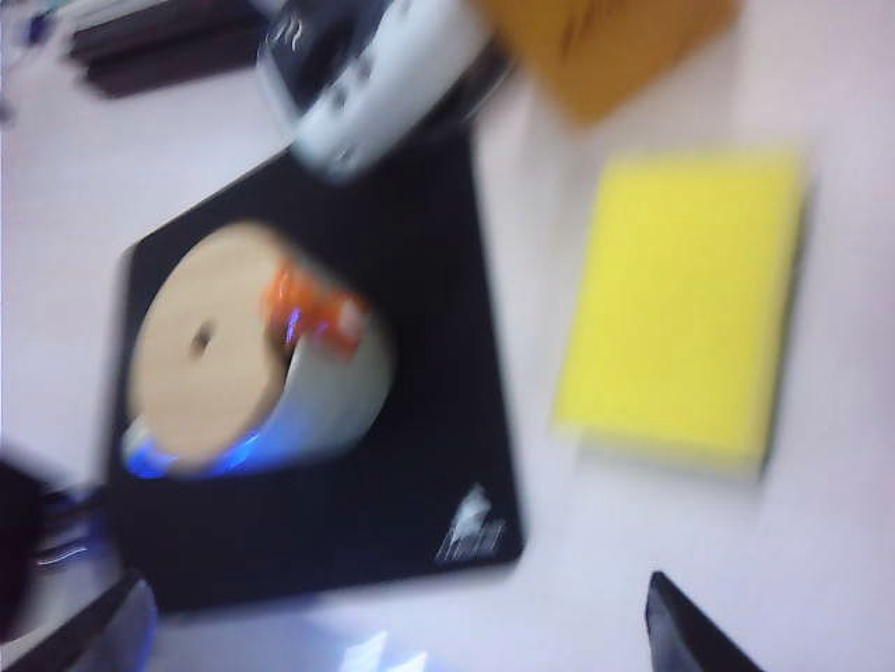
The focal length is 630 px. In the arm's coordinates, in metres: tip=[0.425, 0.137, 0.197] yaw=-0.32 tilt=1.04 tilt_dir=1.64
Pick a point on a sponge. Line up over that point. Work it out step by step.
Sponge: at (669, 377)
Spot straight below the gripper: (690, 589)
Gap right in the picture ≈ 0.010 m (measured parallel to the ground, though from here the point appears left of the landing spot)
Gap up in the picture ≈ 0.064 m
Picture right, in the arm's axes = (cos(yaw), sin(yaw)) = (cos(-0.32), sin(-0.32)) = (0.949, -0.315)
Picture up, in the arm's axes = (-sin(yaw), cos(yaw)) = (0.315, 0.949)
Move = gap right × picture right + gap up × picture up = 0.010 × (0.949, -0.315) + 0.064 × (0.315, 0.949) = (0.030, 0.058) m
Goal = tip + move = (0.425, 0.137) + (0.030, 0.058) = (0.455, 0.195) m
Distance to move = √(0.030² + 0.058²) = 0.065 m
Lined up before moving (within 0.02 m)? 0.065 ≥ 0.02, so no
